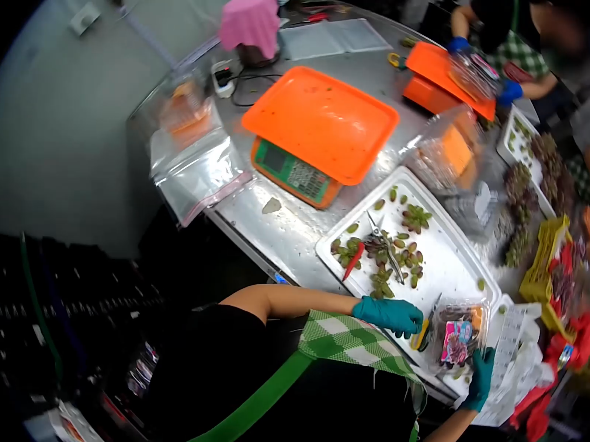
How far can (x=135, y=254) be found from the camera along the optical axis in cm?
122.6

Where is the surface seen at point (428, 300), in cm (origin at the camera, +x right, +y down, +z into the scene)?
(32.5, 19.4, 45.9)

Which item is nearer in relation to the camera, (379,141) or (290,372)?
(290,372)

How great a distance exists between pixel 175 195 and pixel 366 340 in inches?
22.91

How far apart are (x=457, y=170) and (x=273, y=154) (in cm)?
43.2

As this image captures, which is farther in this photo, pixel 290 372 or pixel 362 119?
pixel 362 119

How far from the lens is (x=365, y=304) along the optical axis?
0.324 meters

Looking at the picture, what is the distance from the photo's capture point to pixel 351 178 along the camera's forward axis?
1.413 ft

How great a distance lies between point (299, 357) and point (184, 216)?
0.513 m

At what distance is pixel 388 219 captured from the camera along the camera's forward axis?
508 millimetres

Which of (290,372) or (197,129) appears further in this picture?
(197,129)

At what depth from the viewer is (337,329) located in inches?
8.77

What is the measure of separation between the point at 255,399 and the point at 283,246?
42.4 cm

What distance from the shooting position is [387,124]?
0.439 meters

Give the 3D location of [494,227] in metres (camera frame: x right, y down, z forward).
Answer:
(0.589, 0.015, 0.477)

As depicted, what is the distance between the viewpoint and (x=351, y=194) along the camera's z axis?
54.2cm

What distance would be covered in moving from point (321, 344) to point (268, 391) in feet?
0.261

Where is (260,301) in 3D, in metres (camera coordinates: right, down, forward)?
(-0.048, 0.109, 0.292)

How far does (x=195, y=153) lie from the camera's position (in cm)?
57.9

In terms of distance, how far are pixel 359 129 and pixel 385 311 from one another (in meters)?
0.365

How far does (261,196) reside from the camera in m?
0.560
